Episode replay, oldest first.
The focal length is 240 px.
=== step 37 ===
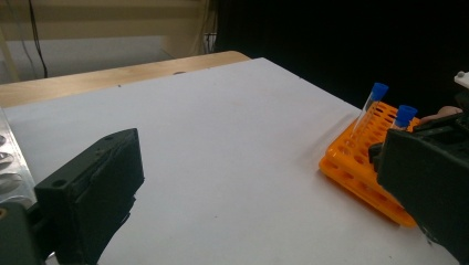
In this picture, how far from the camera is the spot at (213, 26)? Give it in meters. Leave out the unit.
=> 1.861
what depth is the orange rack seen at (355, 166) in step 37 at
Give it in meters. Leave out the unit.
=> 0.286
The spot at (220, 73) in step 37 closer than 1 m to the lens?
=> Yes
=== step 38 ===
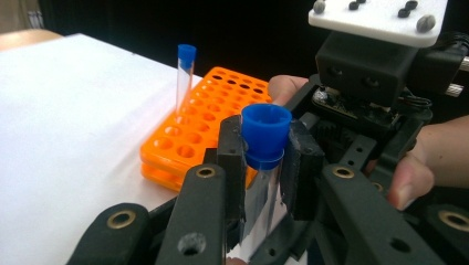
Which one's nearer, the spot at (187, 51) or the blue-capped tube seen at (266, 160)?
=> blue-capped tube seen at (266, 160)
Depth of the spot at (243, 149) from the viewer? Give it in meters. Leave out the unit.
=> 0.087
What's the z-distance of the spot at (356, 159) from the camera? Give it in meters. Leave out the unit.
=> 0.121
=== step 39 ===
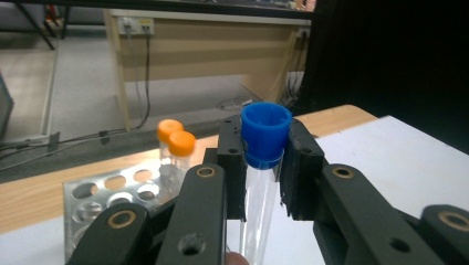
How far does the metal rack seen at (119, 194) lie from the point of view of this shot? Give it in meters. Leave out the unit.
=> 0.202
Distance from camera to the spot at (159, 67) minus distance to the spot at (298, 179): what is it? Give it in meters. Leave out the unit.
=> 1.327
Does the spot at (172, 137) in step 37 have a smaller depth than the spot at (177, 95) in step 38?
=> No
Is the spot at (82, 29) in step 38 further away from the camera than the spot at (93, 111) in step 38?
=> Yes
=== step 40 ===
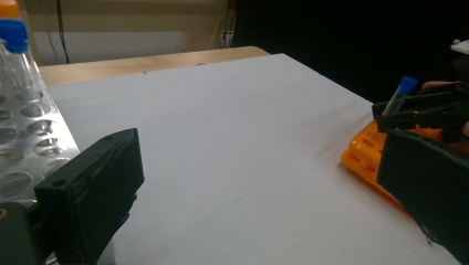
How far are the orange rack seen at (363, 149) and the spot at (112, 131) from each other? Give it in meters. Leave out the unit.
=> 0.306
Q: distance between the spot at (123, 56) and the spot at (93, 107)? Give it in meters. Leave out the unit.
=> 1.824
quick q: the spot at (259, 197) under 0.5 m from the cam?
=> Yes
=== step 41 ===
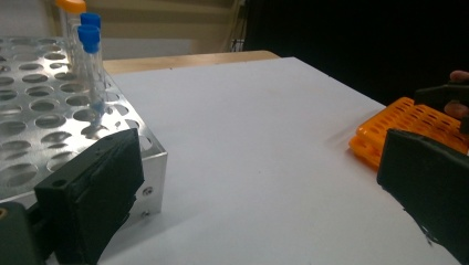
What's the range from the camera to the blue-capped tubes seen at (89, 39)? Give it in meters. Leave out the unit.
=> 0.200
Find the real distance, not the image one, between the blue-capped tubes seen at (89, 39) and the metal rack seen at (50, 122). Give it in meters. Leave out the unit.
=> 0.076
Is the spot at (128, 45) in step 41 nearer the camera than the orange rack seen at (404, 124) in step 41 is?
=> No
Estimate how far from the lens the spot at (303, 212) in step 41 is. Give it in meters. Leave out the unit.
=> 0.254
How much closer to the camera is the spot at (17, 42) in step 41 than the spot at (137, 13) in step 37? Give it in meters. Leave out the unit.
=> 1.223
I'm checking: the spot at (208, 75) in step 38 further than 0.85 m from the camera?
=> No
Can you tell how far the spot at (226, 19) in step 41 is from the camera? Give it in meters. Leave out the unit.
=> 1.825
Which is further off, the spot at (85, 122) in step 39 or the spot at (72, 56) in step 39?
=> spot at (72, 56) in step 39
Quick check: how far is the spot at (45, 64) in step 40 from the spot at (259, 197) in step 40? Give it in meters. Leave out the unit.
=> 1.553
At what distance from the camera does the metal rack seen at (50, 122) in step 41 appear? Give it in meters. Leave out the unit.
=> 0.178
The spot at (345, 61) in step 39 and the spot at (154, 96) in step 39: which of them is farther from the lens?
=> spot at (154, 96) in step 39
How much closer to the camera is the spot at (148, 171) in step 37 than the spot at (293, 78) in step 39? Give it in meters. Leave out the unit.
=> 1.631
